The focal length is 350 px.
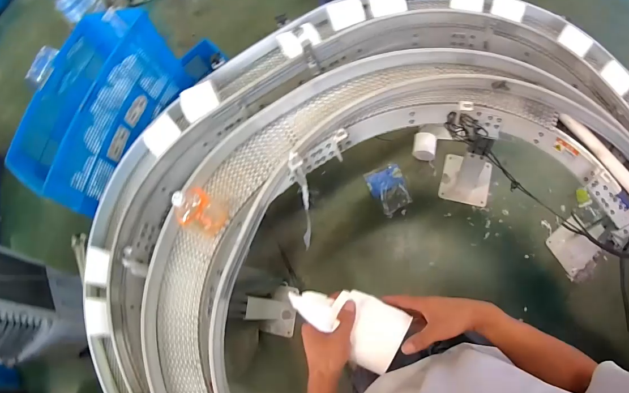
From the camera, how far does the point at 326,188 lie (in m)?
1.86

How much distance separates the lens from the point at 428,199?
169.5cm

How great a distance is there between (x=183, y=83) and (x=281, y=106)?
831mm

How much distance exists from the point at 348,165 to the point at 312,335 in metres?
1.47

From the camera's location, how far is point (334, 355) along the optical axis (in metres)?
0.46

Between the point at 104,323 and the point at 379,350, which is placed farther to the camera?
the point at 104,323

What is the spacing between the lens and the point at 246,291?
4.631ft

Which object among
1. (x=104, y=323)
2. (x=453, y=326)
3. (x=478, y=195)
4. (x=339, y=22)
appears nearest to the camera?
(x=453, y=326)

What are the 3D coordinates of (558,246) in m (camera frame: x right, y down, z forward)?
(1.244, 0.290, 1.470)

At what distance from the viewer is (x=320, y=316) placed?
473mm

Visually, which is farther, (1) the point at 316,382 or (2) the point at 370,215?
(2) the point at 370,215

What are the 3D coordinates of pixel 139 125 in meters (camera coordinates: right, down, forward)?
(-0.786, -0.287, 1.381)

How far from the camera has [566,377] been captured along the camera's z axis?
344 millimetres

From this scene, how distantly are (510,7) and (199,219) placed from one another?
1.22 metres

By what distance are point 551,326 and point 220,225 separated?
5.502ft

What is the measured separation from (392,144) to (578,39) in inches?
44.56

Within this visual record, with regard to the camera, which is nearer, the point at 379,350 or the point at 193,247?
the point at 379,350

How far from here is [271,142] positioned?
1034mm

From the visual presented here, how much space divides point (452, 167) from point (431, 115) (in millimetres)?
808

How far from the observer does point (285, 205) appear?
180.9 cm

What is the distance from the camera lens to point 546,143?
2.988 ft

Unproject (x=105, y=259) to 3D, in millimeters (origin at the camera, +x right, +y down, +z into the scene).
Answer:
(-711, 219, 1003)

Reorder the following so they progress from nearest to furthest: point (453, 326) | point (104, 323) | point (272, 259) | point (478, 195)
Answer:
point (453, 326)
point (104, 323)
point (478, 195)
point (272, 259)
